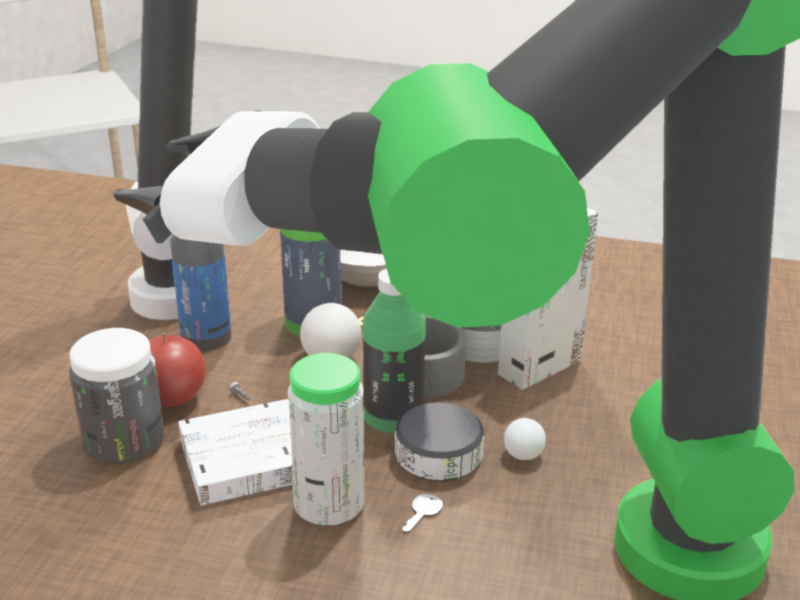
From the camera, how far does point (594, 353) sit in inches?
46.30

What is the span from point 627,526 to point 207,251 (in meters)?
0.519

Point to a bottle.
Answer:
[201, 292]

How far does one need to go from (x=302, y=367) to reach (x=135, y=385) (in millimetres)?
181

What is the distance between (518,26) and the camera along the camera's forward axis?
4.414 meters

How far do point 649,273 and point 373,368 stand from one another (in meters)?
0.483

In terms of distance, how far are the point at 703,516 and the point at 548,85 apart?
436 millimetres

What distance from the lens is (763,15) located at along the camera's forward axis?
61.3cm

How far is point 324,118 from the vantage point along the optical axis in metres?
4.074

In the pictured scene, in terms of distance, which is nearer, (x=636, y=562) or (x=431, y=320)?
(x=636, y=562)

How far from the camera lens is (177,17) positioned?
1076 mm

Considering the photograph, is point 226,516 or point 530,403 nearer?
point 226,516

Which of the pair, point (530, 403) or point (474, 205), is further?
point (530, 403)

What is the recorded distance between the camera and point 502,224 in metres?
0.474

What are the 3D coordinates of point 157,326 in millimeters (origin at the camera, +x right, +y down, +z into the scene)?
(-282, 31, 1216)

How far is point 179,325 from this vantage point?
1.177 metres

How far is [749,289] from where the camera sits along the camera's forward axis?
0.731 metres

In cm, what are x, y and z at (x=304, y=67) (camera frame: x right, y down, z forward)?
(-42.2, -102.7, 461.7)
